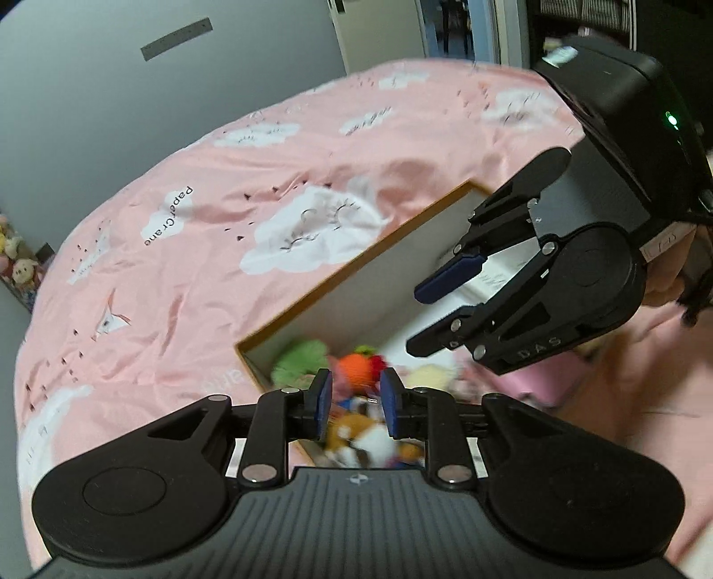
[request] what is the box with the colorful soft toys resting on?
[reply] it's resting on the pink bedding with the white clouds.
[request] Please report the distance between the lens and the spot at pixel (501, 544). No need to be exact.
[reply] 0.04 m.
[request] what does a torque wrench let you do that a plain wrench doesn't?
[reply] it lets you tighten a bolt to a specific set torque.
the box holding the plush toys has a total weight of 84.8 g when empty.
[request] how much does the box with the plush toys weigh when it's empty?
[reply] it weighs 84.8 g when empty.
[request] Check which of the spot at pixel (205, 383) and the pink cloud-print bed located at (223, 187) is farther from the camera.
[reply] The pink cloud-print bed located at (223, 187).
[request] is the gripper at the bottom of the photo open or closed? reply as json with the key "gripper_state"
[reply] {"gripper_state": "open"}
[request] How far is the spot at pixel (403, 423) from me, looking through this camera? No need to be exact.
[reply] 0.10 m.
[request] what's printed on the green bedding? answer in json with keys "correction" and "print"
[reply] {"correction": "the bedding is pink, not green", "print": "white clouds"}
